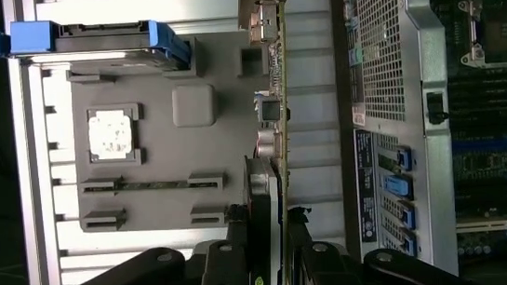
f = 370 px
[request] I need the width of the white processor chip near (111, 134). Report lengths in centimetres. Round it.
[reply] About 4 centimetres
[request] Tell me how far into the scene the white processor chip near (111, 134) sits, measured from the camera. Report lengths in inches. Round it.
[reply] About 15 inches
